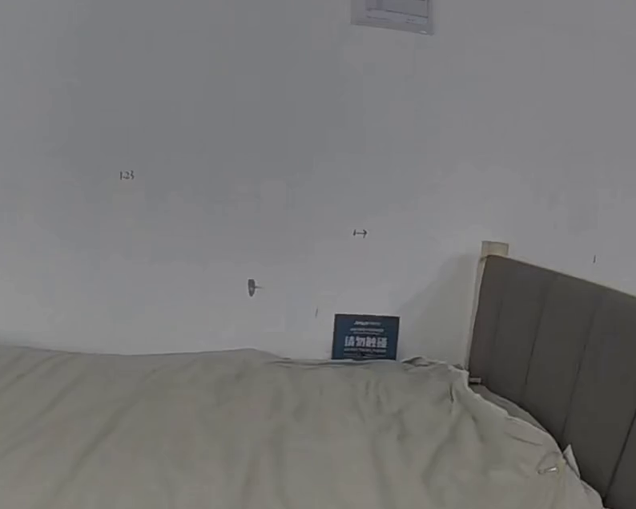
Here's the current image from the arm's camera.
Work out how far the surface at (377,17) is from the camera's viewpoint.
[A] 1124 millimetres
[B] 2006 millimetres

A

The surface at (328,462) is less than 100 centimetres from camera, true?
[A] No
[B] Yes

B

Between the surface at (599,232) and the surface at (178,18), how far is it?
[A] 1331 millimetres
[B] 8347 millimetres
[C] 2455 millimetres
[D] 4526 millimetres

A

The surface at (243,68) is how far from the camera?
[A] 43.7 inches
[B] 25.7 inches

A

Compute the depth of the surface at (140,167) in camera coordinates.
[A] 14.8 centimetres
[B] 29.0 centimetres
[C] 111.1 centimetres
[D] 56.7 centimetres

C

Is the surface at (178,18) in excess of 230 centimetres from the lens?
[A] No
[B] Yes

A

